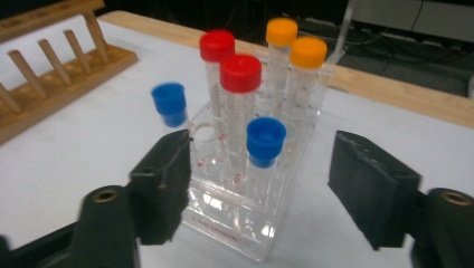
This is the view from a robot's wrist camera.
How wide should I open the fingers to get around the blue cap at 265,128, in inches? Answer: Something like 0.6 in.
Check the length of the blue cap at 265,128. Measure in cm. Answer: That's around 2.2 cm.
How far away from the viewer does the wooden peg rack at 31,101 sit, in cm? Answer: It's about 28.3 cm away.
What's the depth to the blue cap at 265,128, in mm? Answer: Looks like 104 mm.
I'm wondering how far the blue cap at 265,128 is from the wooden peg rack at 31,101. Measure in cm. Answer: About 31.1 cm, straight-line.
